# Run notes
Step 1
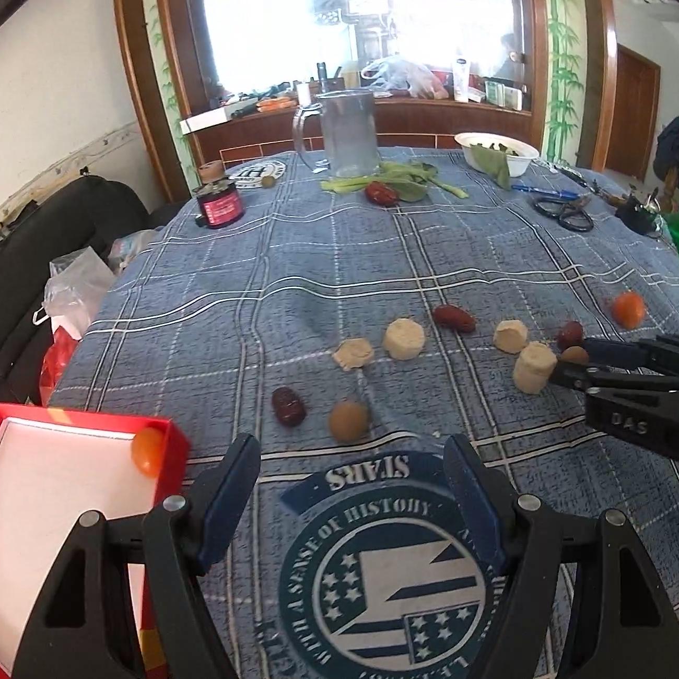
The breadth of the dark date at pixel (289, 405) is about 2.0 centimeters.
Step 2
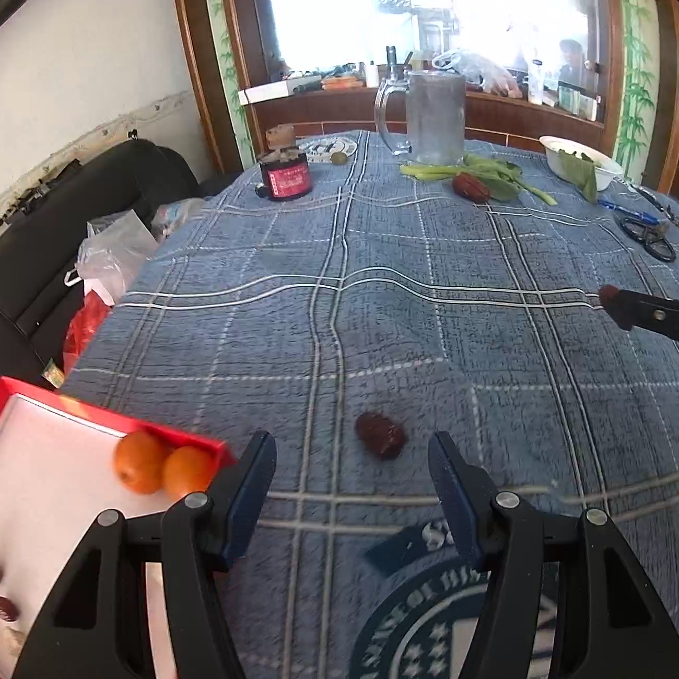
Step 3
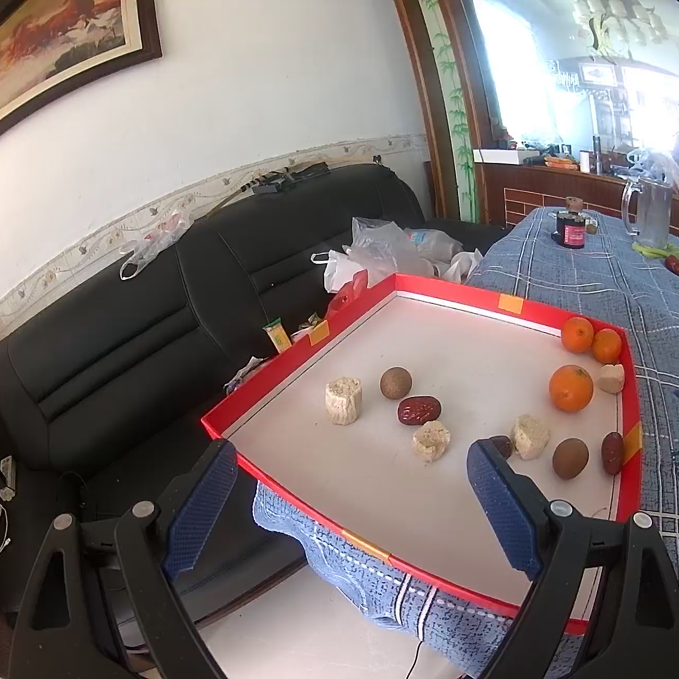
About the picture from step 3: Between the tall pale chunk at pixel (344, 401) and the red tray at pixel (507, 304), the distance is 20.1 centimeters.
